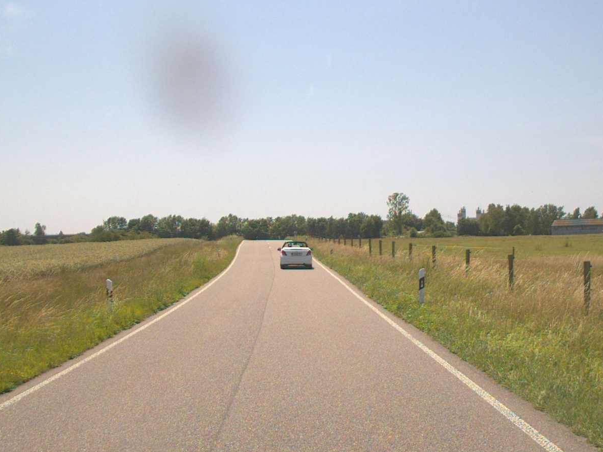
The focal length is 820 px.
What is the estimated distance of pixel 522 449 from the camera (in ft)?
20.5

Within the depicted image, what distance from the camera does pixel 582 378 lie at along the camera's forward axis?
8.09 meters

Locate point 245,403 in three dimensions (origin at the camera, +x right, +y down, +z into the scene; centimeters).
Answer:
(-56, 169, 818)

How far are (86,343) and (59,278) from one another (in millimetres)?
19395

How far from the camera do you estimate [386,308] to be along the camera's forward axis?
20239 millimetres

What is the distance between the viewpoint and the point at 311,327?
15.5 meters

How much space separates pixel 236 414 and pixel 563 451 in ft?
9.68

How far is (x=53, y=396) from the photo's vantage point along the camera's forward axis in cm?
946

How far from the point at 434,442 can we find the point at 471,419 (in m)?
0.93

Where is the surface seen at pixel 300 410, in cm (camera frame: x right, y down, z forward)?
(-1, 165, 766)

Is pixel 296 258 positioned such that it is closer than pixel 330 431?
No

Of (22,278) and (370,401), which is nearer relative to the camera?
(370,401)

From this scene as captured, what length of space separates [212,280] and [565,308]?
22655mm

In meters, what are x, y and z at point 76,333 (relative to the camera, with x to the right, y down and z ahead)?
(-3.87, 1.77, 14.29)

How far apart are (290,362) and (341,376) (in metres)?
1.30

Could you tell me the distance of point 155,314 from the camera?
67.7 ft

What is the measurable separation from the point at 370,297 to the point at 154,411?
16498 mm

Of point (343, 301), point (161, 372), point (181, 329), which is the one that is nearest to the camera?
point (161, 372)

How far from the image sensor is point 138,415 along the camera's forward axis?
783 centimetres

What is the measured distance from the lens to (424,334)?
14452 mm

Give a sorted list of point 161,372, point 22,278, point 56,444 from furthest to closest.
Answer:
point 22,278 → point 161,372 → point 56,444

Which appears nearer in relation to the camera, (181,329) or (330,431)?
(330,431)

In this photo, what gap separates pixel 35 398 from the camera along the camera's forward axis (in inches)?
368
